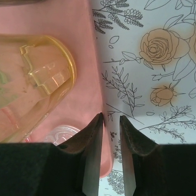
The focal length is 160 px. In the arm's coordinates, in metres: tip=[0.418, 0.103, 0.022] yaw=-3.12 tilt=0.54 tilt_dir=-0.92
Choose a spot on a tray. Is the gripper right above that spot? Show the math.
Tray: pixel (83, 49)
Spot straight below the gripper: (114, 113)
Offset right in the image ≈ -0.026 m
Offset up in the image ≈ 0.061 m
Image right, in the arm's axes = (cos(yaw), sin(yaw)) = (cos(-3.12), sin(-3.12)) = (-1.000, -0.022)
Image up, in the arm's axes = (-sin(yaw), cos(yaw)) = (0.022, -1.000)
Move = offset right × image right + offset up × image up = -0.026 × (-1.000, -0.022) + 0.061 × (0.022, -1.000) = (0.027, -0.060) m
Target = tip + move = (0.418, 0.103) + (0.027, -0.060) = (0.445, 0.043) m
Distance to move = √(0.027² + (-0.060)²) = 0.066 m
Lined up (within 0.02 m)? 0.066 ≥ 0.02, so no
